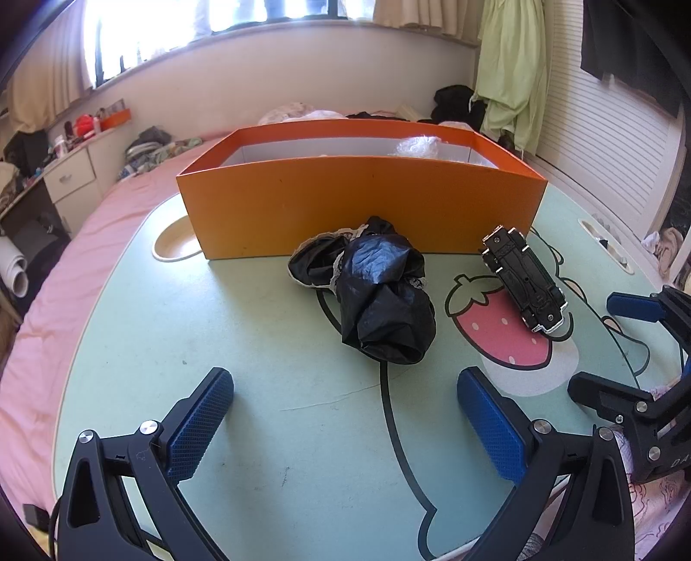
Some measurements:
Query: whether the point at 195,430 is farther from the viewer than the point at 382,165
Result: No.
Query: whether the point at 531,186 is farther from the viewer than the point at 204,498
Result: Yes.
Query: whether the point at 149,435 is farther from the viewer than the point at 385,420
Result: No.
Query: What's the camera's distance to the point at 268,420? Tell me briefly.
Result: About 11.7 centimeters from the camera.
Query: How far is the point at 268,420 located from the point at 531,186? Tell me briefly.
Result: About 21.5 centimeters.
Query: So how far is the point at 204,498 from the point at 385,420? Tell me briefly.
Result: Just about 9.8 centimeters.
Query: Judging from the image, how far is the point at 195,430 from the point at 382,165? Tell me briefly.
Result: Approximately 15.6 centimeters.
